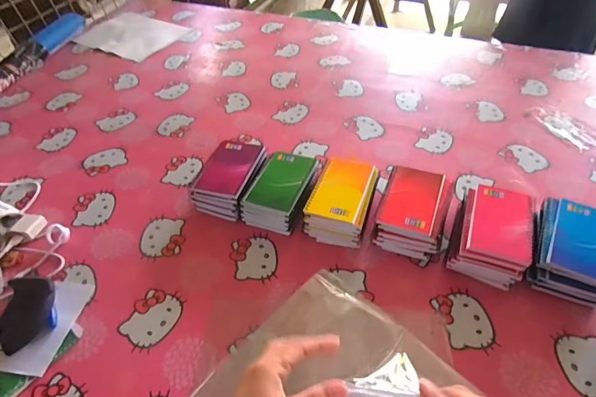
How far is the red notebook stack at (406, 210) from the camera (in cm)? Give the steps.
Endpoints: (420, 170), (402, 255)
Actual size: about 14.3 cm
Size in the image = sqrt((420 - 402)^2 + (255 - 170)^2) = 87 px
Focal length: about 370 px
Depth = focal length * actual size / size in the image = 370 * 14.3 / 87 = 60.8 cm
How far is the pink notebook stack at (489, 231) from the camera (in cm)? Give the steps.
Endpoints: (507, 189), (483, 282)
Actual size: about 14.7 cm
Size in the image = sqrt((507 - 483)^2 + (282 - 189)^2) = 96 px
Depth = focal length * actual size / size in the image = 370 * 14.7 / 96 = 56.7 cm
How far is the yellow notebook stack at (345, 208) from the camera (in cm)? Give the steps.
Endpoints: (350, 159), (326, 244)
Actual size: about 14.8 cm
Size in the image = sqrt((350 - 326)^2 + (244 - 159)^2) = 88 px
Depth = focal length * actual size / size in the image = 370 * 14.8 / 88 = 62.2 cm
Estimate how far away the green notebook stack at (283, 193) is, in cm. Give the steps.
Endpoints: (293, 153), (260, 229)
Actual size: about 14.2 cm
Size in the image = sqrt((293 - 260)^2 + (229 - 153)^2) = 83 px
Depth = focal length * actual size / size in the image = 370 * 14.2 / 83 = 63.3 cm
